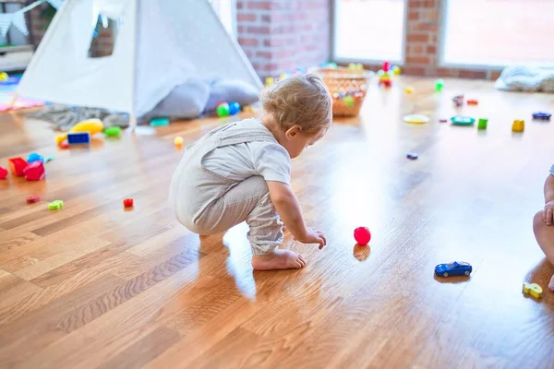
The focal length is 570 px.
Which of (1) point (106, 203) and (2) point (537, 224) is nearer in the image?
(2) point (537, 224)

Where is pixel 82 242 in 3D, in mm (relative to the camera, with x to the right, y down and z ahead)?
(-487, 145, 1433)

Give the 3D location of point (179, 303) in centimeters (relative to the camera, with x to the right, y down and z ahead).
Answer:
(-19, 24, 114)

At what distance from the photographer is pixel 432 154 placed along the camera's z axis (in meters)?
2.18

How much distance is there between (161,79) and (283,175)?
1.67 meters

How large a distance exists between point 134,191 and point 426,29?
2988 millimetres

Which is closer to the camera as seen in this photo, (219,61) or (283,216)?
(283,216)

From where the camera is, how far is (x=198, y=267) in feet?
4.25

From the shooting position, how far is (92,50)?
4719 mm

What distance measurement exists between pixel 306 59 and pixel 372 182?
2528mm

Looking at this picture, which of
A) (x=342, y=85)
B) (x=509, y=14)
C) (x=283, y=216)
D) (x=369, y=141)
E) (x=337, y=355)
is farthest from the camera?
(x=509, y=14)

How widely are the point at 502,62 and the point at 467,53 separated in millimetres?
255

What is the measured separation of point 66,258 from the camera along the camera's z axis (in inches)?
52.7

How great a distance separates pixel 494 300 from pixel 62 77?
2387mm

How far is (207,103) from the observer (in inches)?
114

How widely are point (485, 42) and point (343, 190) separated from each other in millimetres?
2793

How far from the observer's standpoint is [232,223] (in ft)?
4.29

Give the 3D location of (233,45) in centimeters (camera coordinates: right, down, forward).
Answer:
(-23, -71, 294)

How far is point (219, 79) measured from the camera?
3035 millimetres

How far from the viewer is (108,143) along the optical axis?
2.39 metres

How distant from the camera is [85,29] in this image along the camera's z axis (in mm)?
2787

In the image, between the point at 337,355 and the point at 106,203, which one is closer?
the point at 337,355

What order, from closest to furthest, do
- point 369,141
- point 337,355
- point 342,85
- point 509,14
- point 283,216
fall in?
1. point 337,355
2. point 283,216
3. point 369,141
4. point 342,85
5. point 509,14
